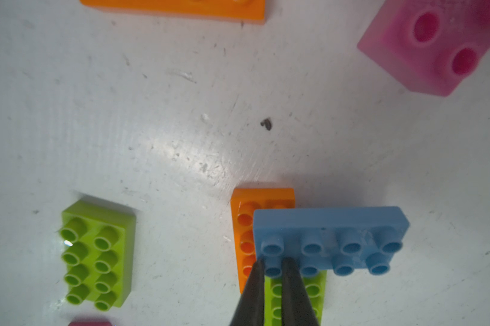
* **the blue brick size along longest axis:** 6 cm
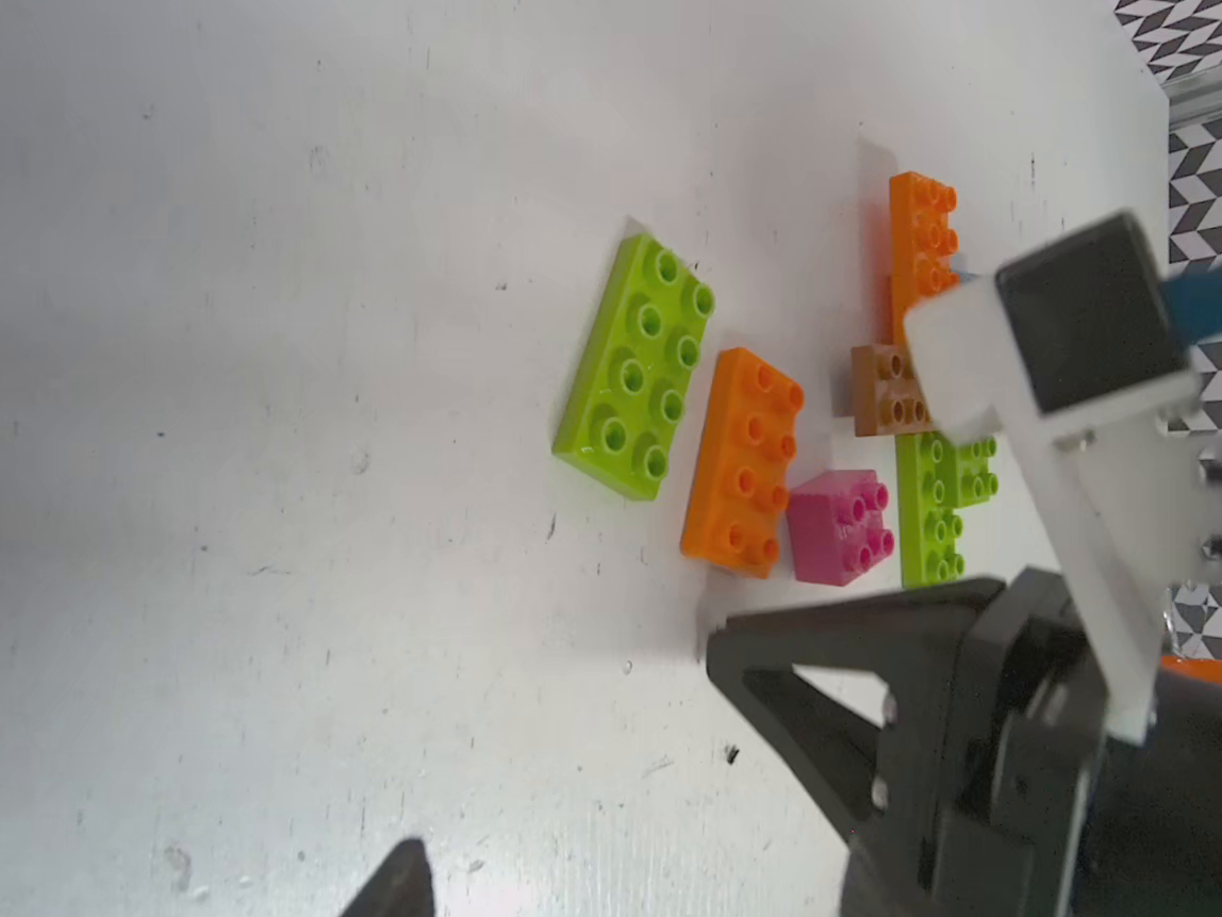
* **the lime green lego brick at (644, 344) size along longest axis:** 6 cm
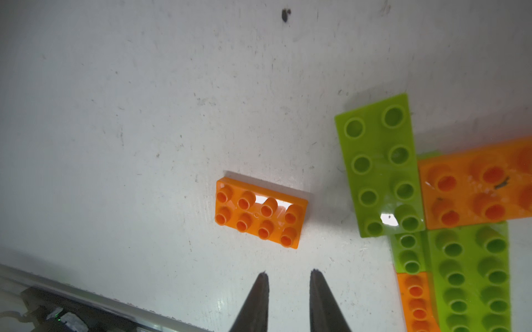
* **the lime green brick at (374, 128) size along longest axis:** 6 cm
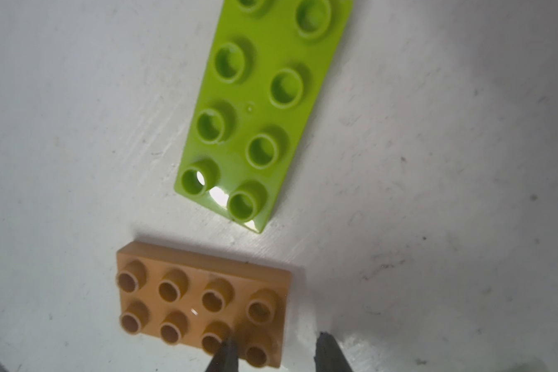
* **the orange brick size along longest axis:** 6 cm
